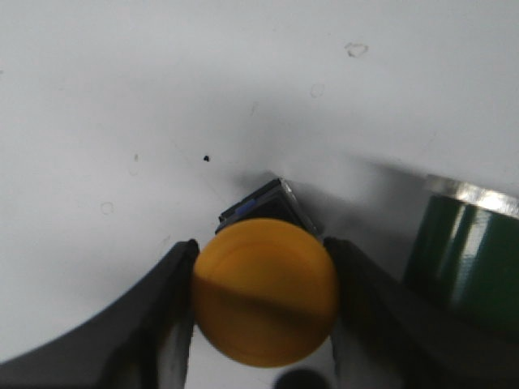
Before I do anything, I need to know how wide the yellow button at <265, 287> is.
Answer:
38 millimetres or so.
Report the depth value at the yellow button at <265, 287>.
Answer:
Maybe 101 millimetres.
